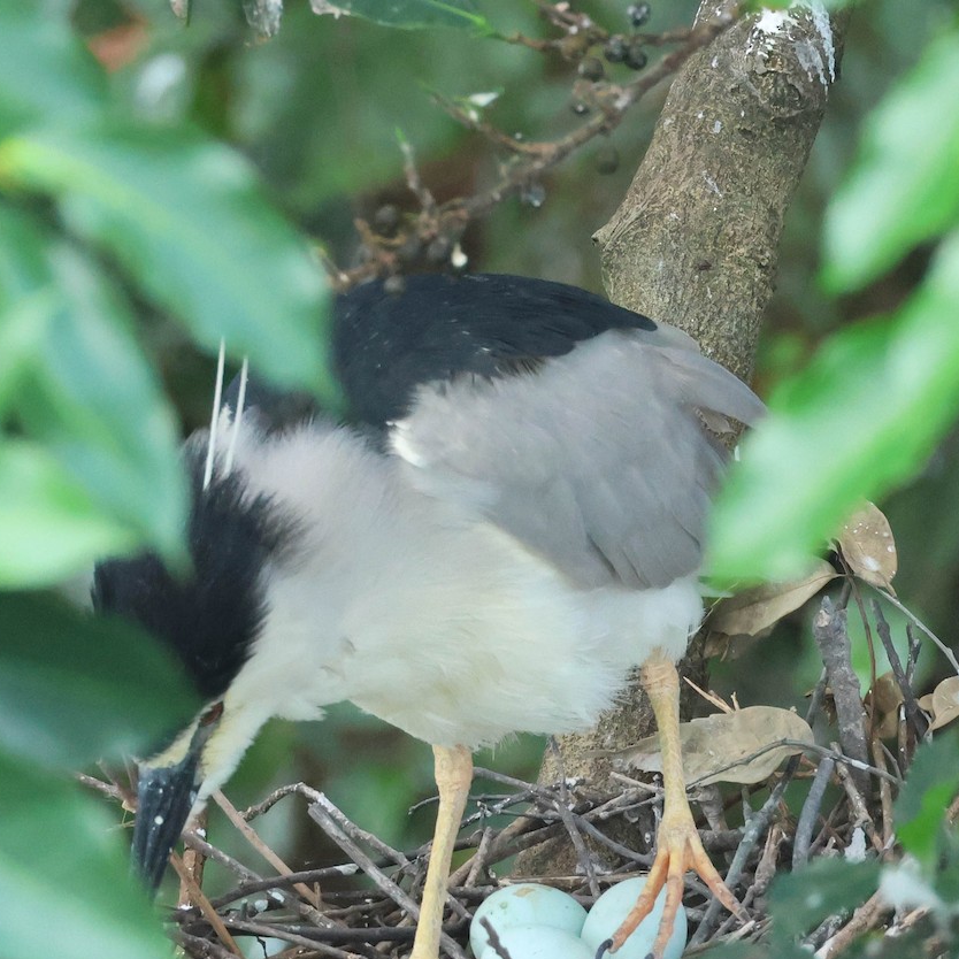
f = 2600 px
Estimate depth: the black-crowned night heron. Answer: 41.6 inches
